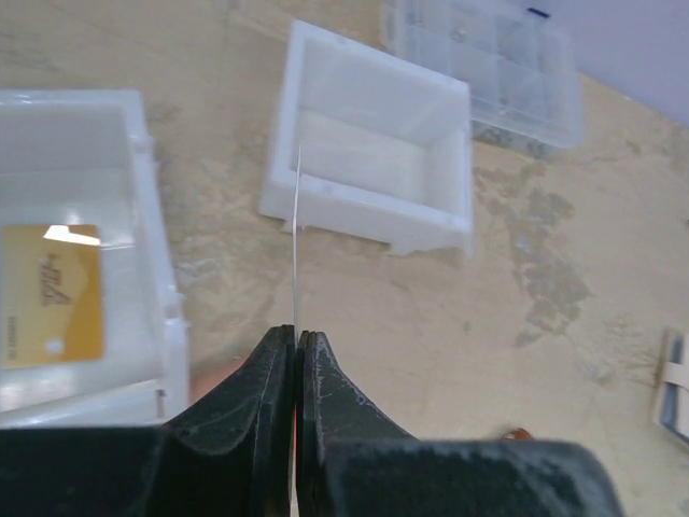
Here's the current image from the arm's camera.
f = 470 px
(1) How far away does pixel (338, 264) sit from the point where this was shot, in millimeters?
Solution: Pixel (338, 264) lies at roughly 363 mm from the camera.
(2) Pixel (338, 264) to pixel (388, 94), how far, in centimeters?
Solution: Pixel (338, 264) and pixel (388, 94) sit about 13.6 cm from each other.
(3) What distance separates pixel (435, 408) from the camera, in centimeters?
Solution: Pixel (435, 408) appears at a camera distance of 36.9 cm.
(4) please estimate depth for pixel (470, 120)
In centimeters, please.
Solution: Measured from the camera, pixel (470, 120) is 40.9 cm away.
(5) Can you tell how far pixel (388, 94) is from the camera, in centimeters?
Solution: From where the picture was taken, pixel (388, 94) is about 36.0 cm away.
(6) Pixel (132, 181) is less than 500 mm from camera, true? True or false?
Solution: true
